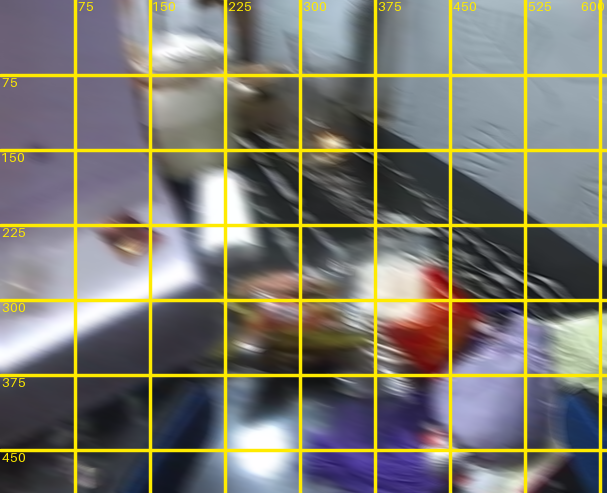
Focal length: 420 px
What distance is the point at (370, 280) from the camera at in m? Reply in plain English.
That's 0.282 m.
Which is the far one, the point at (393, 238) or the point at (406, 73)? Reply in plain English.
The point at (406, 73) is further away.
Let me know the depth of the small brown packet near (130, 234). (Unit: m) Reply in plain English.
Approximately 0.376 m.
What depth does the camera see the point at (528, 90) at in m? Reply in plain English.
Roughly 0.384 m from the viewpoint.
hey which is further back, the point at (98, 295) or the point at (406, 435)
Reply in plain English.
The farther one is the point at (98, 295).
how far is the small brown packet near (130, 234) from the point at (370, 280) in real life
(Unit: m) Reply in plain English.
0.234 m or so.
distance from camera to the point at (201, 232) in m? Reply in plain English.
The depth is 0.351 m.
